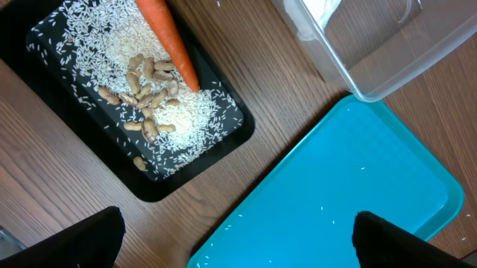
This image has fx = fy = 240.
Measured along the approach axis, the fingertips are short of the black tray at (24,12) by two hundred thirty-five millimetres.
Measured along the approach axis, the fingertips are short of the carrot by two hundred thirty-two millimetres.
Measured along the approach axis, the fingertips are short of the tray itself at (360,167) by two hundred forty-nine millimetres.
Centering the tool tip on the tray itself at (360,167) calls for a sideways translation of one hundred ninety-two millimetres to the right.
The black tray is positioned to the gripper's left.
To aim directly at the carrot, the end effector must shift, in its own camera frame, up.
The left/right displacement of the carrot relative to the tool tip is ninety-five millimetres to the left.
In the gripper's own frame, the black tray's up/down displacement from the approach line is seventy-seven millimetres up.
